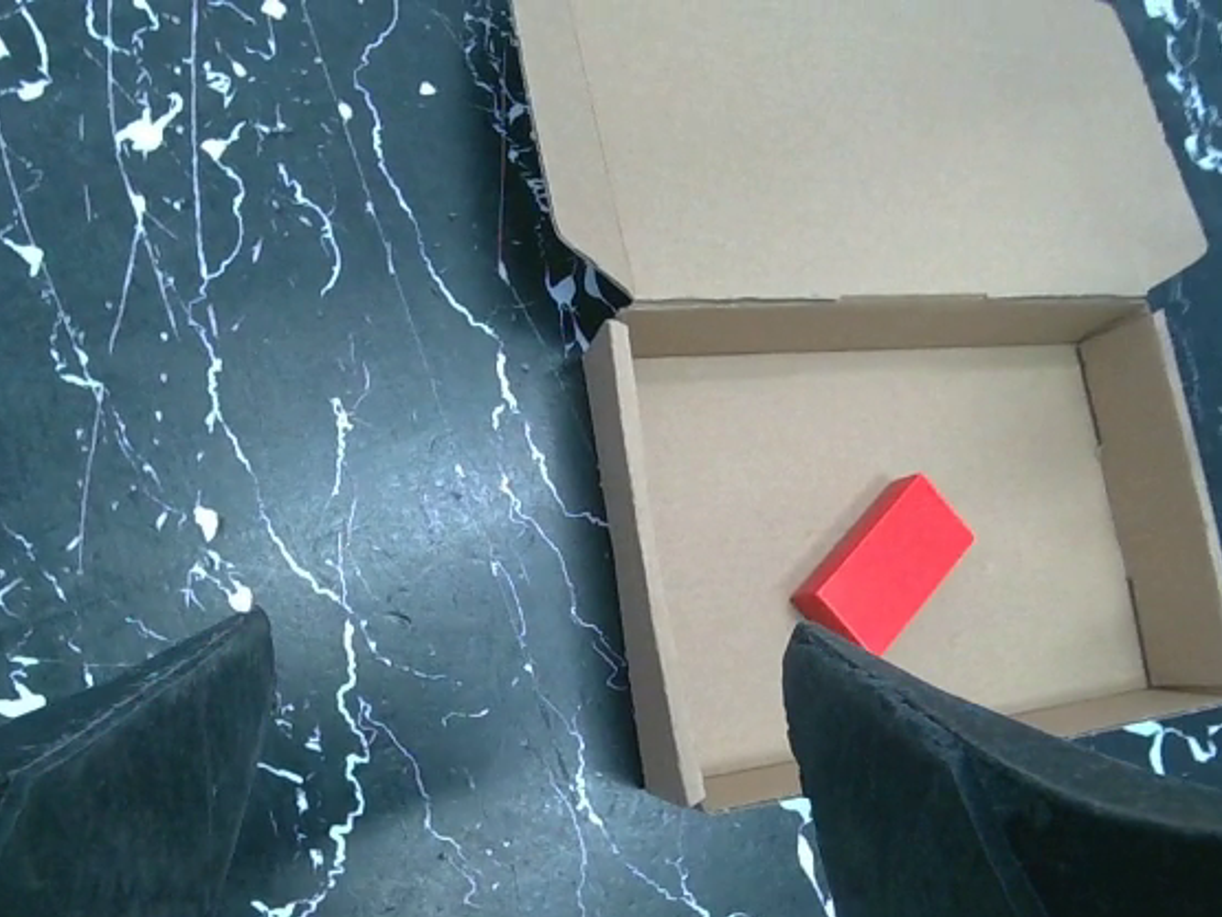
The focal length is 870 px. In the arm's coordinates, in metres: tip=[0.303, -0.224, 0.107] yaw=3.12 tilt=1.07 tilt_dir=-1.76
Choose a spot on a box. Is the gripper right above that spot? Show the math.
Box: at (889, 221)
Going straight down, the gripper lands at: (428, 659)
Offset right in the image ≈ 0.134 m
Offset up in the image ≈ 0.136 m
Image right, in the arm's axes = (cos(yaw), sin(yaw)) = (cos(3.12), sin(3.12)) = (-1.000, 0.022)
Image up, in the arm's axes = (-sin(yaw), cos(yaw)) = (-0.022, -1.000)
Move = offset right × image right + offset up × image up = 0.134 × (-1.000, 0.022) + 0.136 × (-0.022, -1.000) = (-0.137, -0.133) m
New position = tip + move = (0.303, -0.224) + (-0.137, -0.133) = (0.166, -0.357) m
Distance to move = √((-0.137)² + (-0.133)²) = 0.191 m
Lined up (within 0.02 m)? 0.191 ≥ 0.02, so no
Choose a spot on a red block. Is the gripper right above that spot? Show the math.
Red block: at (869, 588)
Going straight down, the gripper lands at: (428, 659)
Offset right in the image ≈ 0.130 m
Offset up in the image ≈ 0.023 m
Image right, in the arm's axes = (cos(yaw), sin(yaw)) = (cos(3.12), sin(3.12)) = (-1.000, 0.022)
Image up, in the arm's axes = (-sin(yaw), cos(yaw)) = (-0.022, -1.000)
Move = offset right × image right + offset up × image up = 0.130 × (-1.000, 0.022) + 0.023 × (-0.022, -1.000) = (-0.131, -0.020) m
New position = tip + move = (0.303, -0.224) + (-0.131, -0.020) = (0.172, -0.244) m
Distance to move = √((-0.131)² + (-0.020)²) = 0.133 m
Lined up (within 0.02 m)? 0.133 ≥ 0.02, so no
